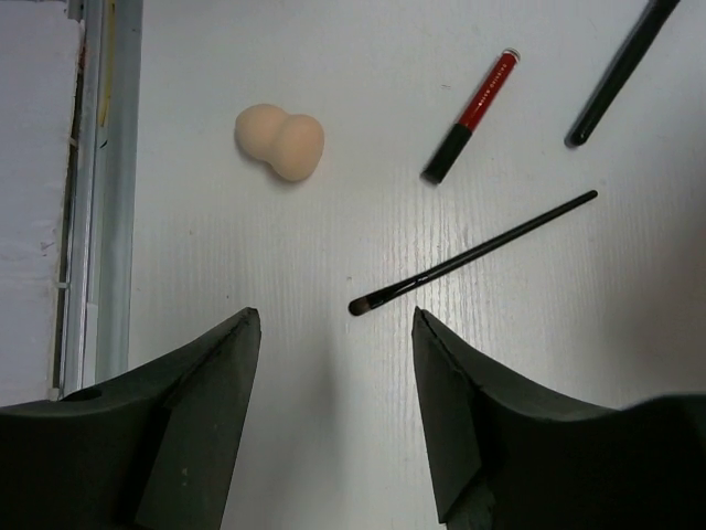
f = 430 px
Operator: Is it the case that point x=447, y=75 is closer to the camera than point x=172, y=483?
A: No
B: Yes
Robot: A: No
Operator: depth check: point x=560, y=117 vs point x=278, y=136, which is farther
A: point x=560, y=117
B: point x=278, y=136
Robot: A: point x=560, y=117
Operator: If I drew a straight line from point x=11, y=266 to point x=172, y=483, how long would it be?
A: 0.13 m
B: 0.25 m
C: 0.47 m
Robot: B: 0.25 m
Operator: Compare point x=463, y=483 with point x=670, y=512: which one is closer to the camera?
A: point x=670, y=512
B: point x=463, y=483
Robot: A: point x=670, y=512
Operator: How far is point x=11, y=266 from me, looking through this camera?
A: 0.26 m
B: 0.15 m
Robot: A: 0.26 m
